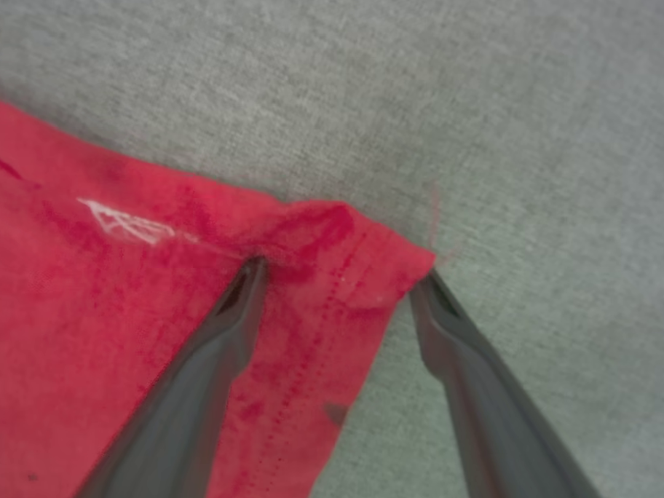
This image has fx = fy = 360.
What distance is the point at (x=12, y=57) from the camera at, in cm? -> roughly 8 cm
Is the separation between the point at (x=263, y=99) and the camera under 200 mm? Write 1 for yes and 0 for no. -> 1
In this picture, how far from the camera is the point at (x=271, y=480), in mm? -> roughly 106 mm
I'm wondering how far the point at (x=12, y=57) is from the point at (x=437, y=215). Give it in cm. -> roughly 11 cm
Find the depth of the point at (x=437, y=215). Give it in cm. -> roughly 10 cm
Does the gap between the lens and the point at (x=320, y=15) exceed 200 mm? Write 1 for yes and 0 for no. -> 0
